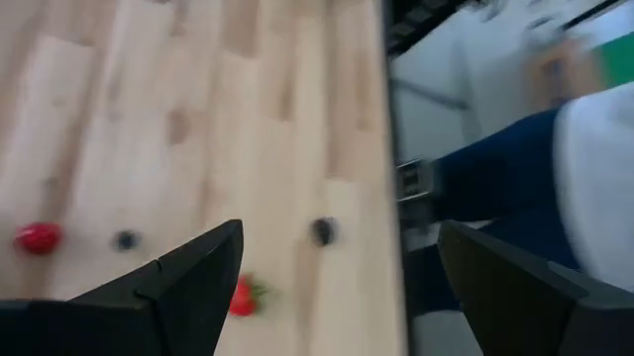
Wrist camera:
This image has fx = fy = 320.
Prompt: Relative to the gripper, how far over to the left or right is the red toy strawberry located at column 38, row 237 (meters)?
Response: Left: 0.191 m

Prompt: Along the direction of approach, how far does the red toy strawberry located at column 38, row 237 lie ahead of the tips (meters)?
Response: 0.082 m

Prompt: Find how much the red toy strawberry located at column 38, row 237 is above or below the end effector axis, per the wrist camera. In meters, please.
Response: Down: 0.049 m

